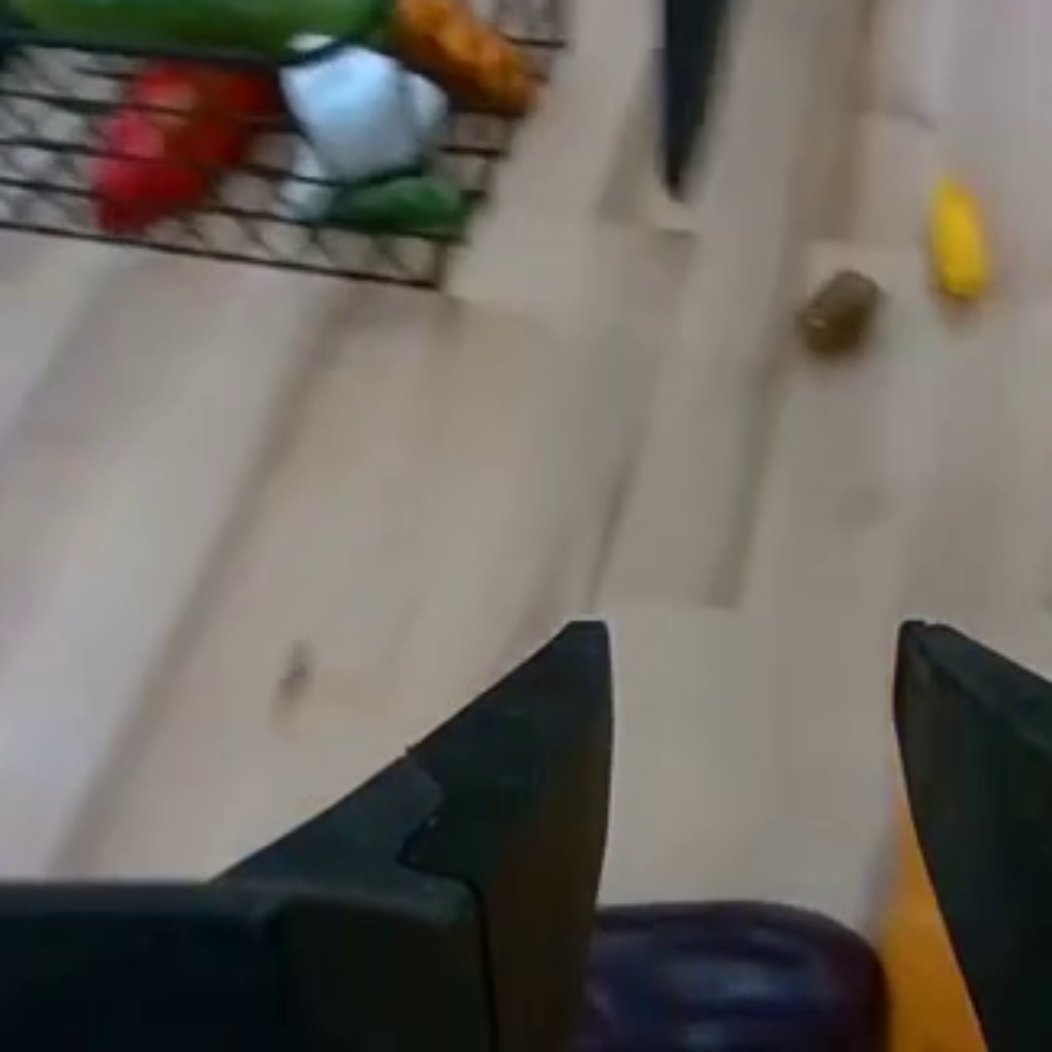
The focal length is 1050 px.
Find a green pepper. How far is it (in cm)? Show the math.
Position in the image: (413, 204)
Edge pixels: (337, 199), (468, 208)
Apparent span = sqrt((468 - 337)^2 + (208 - 199)^2) = 131 px
Physical span: about 5.1 cm
Distance from the camera = focal length * physical span / apparent span = 1050 * 5.1 / 131 = 40.9 cm
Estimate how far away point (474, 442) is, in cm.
35.4
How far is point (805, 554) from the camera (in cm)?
31.8
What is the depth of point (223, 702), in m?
0.309
